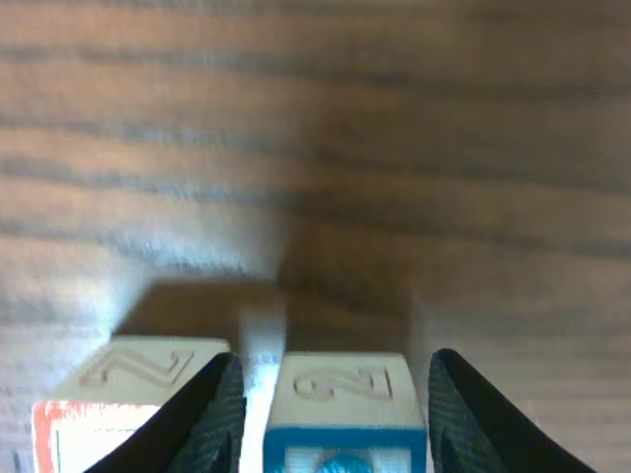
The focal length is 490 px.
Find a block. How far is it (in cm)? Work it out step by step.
Location: (345, 436)
Endpoints: (270, 418), (422, 418)
Size in the image = 422 - 270 = 152 px
Actual size ≈ 2.7 cm
Distance = focal length · actual size / size in the image = 490 · 2.7 / 152 = 8.7 cm
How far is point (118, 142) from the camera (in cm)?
11.1
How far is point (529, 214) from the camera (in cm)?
11.1
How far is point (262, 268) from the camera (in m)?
0.114
